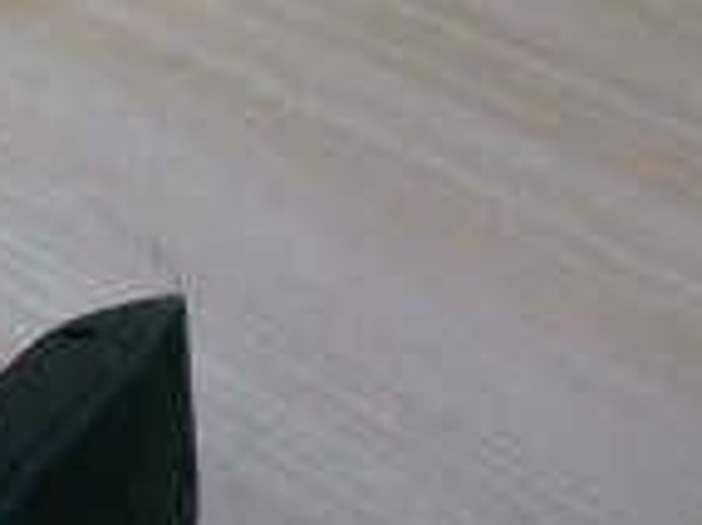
### What's the distance between pixel (61, 105) and pixel (503, 203) in meters?
Approximately 0.068m

### What's the distance between pixel (405, 306) and pixel (164, 331) in meters?
Approximately 0.065m

### What's the distance between pixel (203, 414) and pixel (154, 174) in meters?
Approximately 0.040m

### Of pixel (164, 331) and pixel (405, 306), which one is farther from the camera?
Pixel (405, 306)

### What is the distance between the camera and pixel (203, 414) in meters?
Approximately 0.141m

### Find the distance between pixel (198, 90) and the camera. (Unit: meters)
Approximately 0.172m

### What is the distance between the camera and pixel (503, 203) in meters?
Approximately 0.165m

### Give me the range from the camera to pixel (154, 174). (Unit: meters)
Approximately 0.162m

